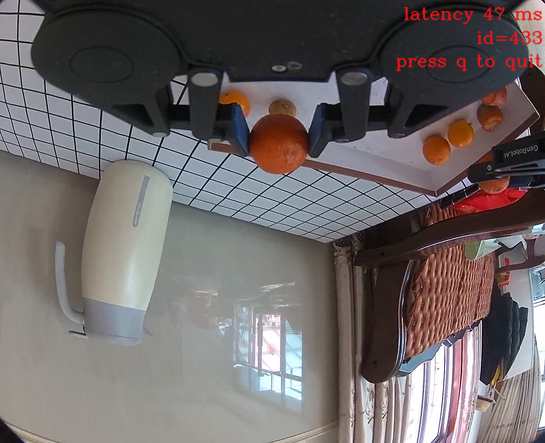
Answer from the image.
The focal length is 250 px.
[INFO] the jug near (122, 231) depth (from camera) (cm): 30.0
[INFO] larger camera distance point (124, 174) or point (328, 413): point (328, 413)
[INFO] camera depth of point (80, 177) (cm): 38.8
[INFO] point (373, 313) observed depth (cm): 62.3
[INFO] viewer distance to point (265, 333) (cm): 53.3
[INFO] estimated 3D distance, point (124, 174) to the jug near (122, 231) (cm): 8.7
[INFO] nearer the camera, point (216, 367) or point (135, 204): point (135, 204)
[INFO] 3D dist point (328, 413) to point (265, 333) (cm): 33.8
